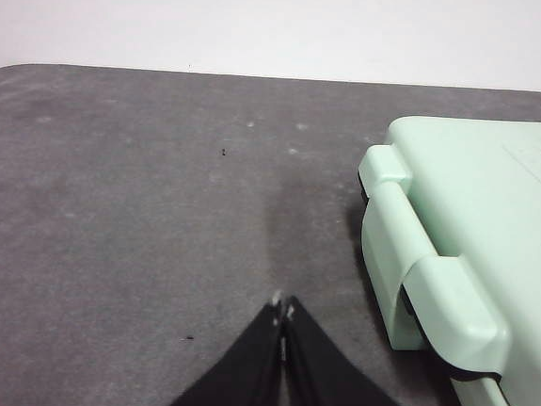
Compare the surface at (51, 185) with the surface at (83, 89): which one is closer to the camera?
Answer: Of the surface at (51, 185) and the surface at (83, 89), the camera is closer to the surface at (51, 185).
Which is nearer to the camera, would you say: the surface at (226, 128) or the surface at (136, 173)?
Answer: When the surface at (226, 128) and the surface at (136, 173) are compared by distance to the camera, the closer is the surface at (136, 173).
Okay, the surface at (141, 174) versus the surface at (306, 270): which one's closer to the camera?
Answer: Comparing the surface at (141, 174) with the surface at (306, 270), the nearer to the camera is the surface at (306, 270).
